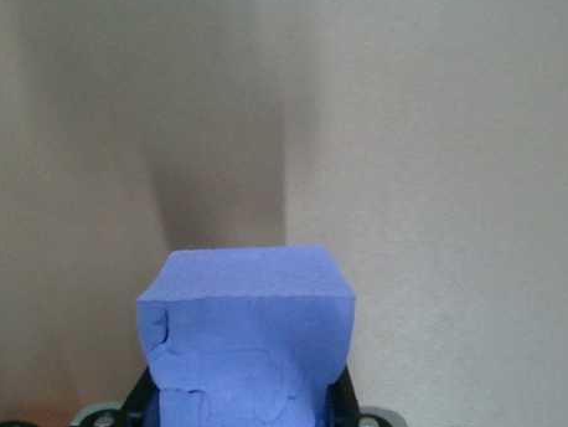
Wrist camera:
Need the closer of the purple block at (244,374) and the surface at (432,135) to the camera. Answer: the purple block at (244,374)
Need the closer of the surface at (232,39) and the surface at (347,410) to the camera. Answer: the surface at (347,410)
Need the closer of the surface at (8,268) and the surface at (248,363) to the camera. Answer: the surface at (248,363)
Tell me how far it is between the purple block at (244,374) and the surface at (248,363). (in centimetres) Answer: approx. 0.4 centimetres
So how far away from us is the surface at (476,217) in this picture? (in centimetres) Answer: approx. 25.1 centimetres
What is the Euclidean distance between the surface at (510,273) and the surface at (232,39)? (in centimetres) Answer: approx. 18.9 centimetres
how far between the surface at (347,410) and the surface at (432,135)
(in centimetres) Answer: approx. 15.9 centimetres
